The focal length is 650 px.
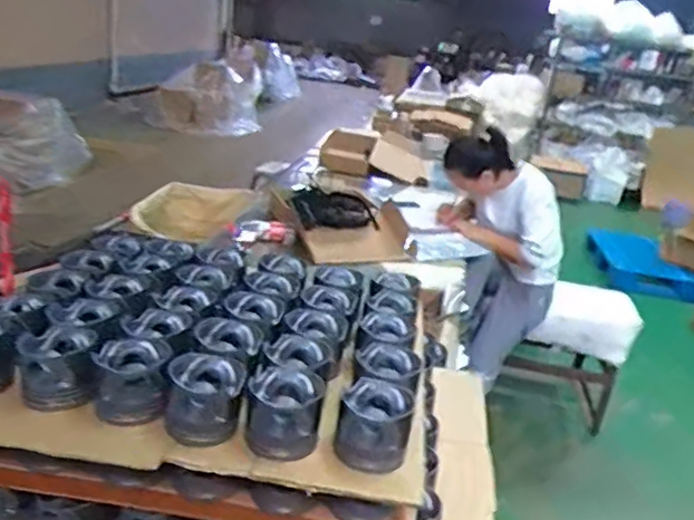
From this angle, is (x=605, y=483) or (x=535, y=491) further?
(x=605, y=483)

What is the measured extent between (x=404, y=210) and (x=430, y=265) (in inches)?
21.37

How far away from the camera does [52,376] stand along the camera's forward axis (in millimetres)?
770

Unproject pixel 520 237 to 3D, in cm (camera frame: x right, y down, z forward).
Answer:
(65.5, -8.6, 244.2)

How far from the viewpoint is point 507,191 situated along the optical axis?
8.159 feet

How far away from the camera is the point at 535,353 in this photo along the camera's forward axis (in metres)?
2.836

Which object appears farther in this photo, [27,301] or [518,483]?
[518,483]

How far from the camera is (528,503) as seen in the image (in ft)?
7.256

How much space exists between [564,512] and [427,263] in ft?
3.237

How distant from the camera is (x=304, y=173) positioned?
285.1cm

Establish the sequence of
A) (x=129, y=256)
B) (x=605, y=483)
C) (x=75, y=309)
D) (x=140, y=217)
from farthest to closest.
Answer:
1. (x=605, y=483)
2. (x=140, y=217)
3. (x=129, y=256)
4. (x=75, y=309)

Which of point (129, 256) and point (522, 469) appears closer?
point (129, 256)

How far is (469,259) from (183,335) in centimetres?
165.9

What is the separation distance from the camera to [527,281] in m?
2.545

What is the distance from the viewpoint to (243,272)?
108.0cm

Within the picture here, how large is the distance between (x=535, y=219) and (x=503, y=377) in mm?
803

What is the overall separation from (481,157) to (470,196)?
199 mm

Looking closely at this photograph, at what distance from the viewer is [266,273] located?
108.1cm

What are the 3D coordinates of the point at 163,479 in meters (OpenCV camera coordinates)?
(-0.224, 0.267, 0.788)

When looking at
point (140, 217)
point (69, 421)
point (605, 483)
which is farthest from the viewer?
point (605, 483)

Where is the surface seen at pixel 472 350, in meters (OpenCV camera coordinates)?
(0.525, 0.380, 2.705)

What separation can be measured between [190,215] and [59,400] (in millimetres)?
1988

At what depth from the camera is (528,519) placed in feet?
7.159
